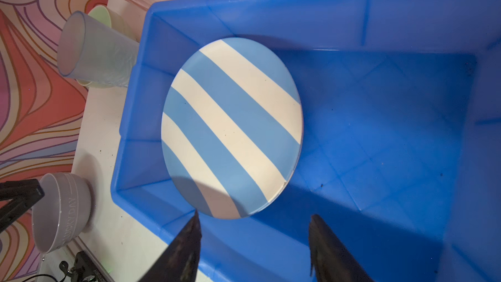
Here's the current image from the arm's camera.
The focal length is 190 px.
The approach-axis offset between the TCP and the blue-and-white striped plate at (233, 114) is 0.143 m.
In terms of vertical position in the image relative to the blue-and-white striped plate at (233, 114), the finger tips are further down.
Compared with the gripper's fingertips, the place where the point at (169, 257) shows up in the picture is lower.
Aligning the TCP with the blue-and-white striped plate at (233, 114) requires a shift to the left.
